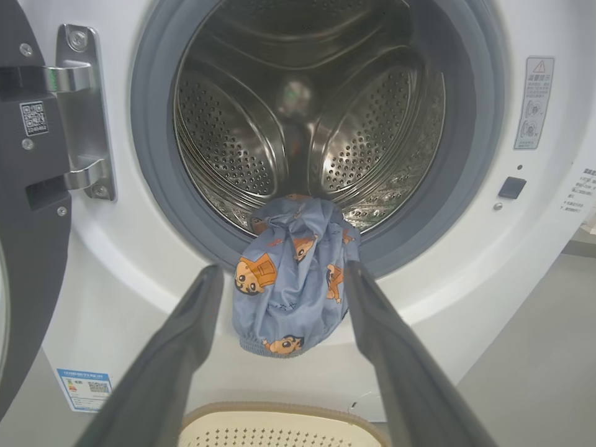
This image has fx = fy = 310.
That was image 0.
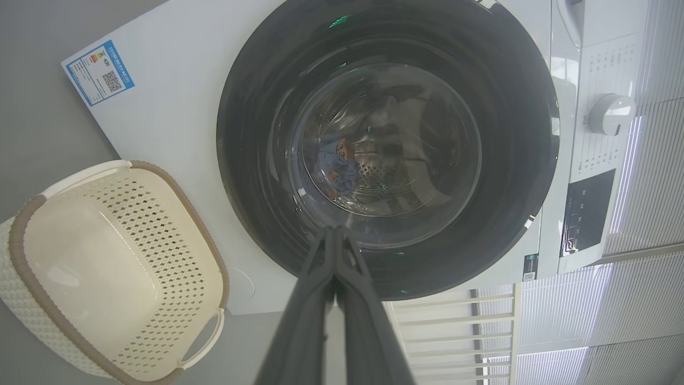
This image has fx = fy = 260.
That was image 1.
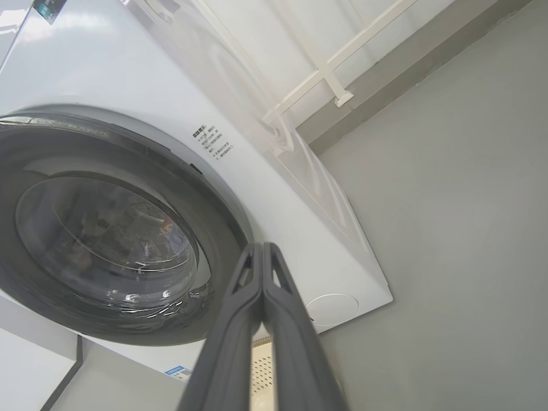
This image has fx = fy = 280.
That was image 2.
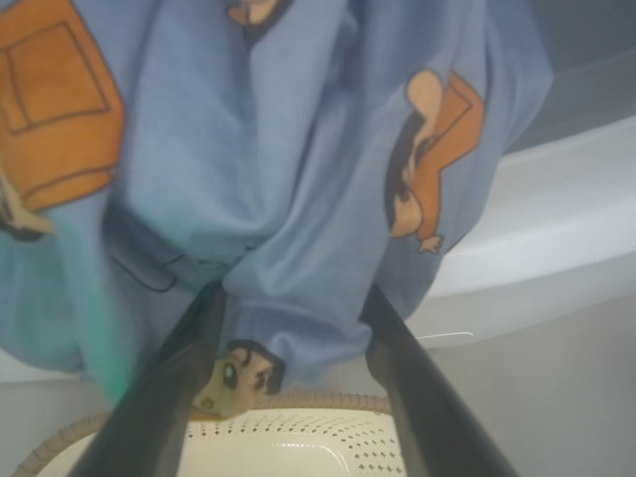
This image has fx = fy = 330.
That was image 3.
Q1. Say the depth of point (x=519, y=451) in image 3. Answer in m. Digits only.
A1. 0.364

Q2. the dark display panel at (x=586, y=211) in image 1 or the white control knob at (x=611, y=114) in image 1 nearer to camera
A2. white control knob

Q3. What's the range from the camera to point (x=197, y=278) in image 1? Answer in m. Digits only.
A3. 0.465

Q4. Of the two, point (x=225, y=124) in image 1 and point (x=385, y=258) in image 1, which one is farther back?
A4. point (x=385, y=258) in image 1

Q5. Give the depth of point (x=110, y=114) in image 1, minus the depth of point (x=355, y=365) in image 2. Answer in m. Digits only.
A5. -0.098

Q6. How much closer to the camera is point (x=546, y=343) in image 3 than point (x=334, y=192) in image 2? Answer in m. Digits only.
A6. 0.211

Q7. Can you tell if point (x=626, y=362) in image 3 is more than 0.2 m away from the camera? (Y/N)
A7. Y

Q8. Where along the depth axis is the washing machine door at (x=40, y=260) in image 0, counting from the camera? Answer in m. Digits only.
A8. 0.209

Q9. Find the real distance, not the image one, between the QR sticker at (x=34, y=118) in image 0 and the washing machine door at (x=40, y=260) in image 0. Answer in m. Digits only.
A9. 0.100

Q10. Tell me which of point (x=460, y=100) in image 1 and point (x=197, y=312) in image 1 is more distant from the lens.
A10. point (x=197, y=312) in image 1

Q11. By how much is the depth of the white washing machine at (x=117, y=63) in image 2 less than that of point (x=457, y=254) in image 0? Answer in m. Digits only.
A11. 0.057

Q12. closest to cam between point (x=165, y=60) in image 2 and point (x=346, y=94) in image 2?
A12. point (x=165, y=60) in image 2

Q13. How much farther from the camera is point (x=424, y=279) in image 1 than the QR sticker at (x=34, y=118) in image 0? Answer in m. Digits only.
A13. 0.250

